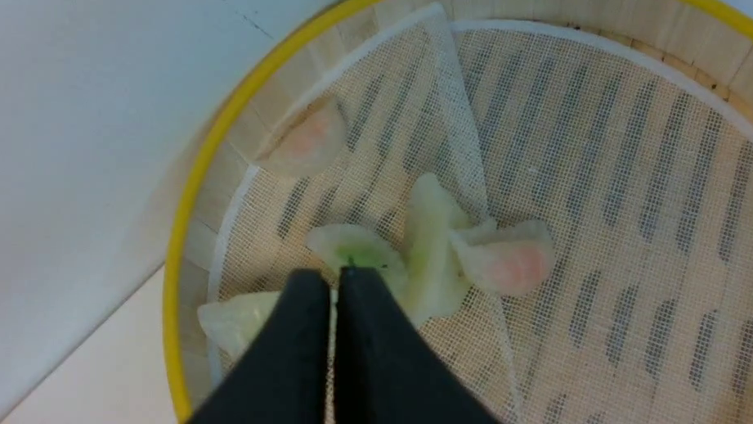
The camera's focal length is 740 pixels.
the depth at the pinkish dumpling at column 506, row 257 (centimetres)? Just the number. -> 29
